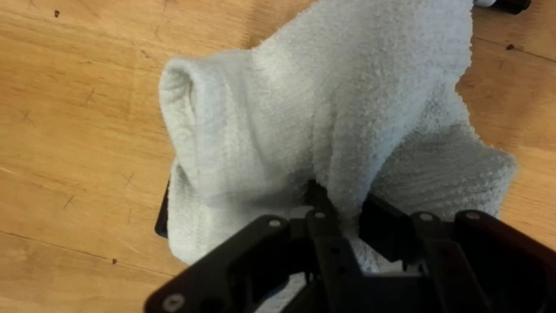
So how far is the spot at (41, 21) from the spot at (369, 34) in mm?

The segment joining the spot at (41, 21) and the spot at (369, 34) has a length of 296 mm.

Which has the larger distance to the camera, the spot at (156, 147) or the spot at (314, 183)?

Between the spot at (156, 147) and the spot at (314, 183), the greater distance from the camera belongs to the spot at (156, 147).

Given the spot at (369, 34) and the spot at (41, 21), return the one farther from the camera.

Between the spot at (369, 34) and the spot at (41, 21), the object deeper in the scene is the spot at (41, 21).

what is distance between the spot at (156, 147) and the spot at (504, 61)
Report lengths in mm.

The Euclidean distance from the spot at (156, 147) to the spot at (504, 61) measures 325 mm.

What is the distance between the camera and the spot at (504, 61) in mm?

The distance between the lens and the spot at (504, 61) is 279 mm.

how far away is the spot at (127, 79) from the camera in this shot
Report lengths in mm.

From the lens, the spot at (127, 79) is about 292 mm away.

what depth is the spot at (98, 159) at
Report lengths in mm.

The camera sees the spot at (98, 159) at a depth of 311 mm.

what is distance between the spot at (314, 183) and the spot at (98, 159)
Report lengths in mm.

The spot at (314, 183) and the spot at (98, 159) are 242 mm apart.

